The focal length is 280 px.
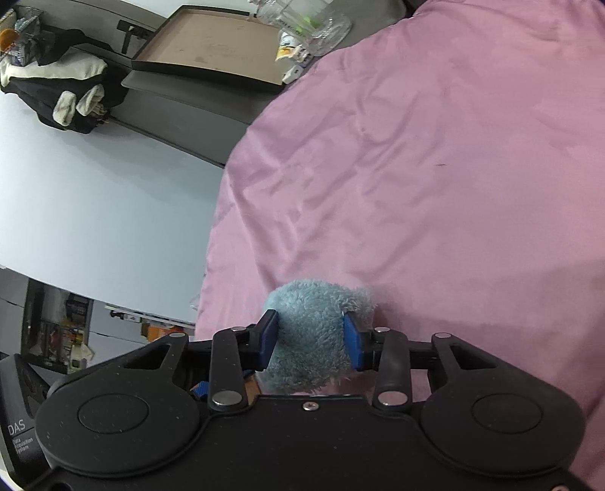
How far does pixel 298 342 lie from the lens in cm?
13.9

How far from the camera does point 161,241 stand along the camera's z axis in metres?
1.277

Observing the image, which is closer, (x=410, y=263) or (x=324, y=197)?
(x=410, y=263)

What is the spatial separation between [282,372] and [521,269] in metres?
0.144

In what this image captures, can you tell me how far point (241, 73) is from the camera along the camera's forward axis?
1.839 ft

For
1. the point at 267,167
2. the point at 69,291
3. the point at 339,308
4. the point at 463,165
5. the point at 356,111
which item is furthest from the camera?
the point at 69,291

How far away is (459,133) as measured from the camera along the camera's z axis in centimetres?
17.9

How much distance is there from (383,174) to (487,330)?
0.513 ft

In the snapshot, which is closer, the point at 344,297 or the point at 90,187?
the point at 344,297

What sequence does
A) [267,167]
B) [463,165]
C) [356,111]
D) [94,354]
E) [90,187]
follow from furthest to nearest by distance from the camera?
[94,354]
[90,187]
[267,167]
[356,111]
[463,165]

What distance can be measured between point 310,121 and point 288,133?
45 millimetres

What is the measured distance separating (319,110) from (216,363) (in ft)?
1.145

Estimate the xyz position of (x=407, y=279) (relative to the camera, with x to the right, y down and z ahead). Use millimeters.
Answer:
(68, 21, 190)

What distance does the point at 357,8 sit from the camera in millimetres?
437

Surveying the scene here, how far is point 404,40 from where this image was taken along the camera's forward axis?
9.58 inches

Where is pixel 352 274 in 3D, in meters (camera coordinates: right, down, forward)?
(0.035, 0.022, 0.236)

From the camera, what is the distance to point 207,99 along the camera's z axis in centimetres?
56.9

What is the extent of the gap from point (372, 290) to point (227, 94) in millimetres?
604

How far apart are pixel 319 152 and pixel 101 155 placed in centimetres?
135.1

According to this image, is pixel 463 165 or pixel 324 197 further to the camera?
pixel 324 197

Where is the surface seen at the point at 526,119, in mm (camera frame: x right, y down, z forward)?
(146, -88, 134)

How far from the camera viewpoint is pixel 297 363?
137 millimetres

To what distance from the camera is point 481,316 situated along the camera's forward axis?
139mm
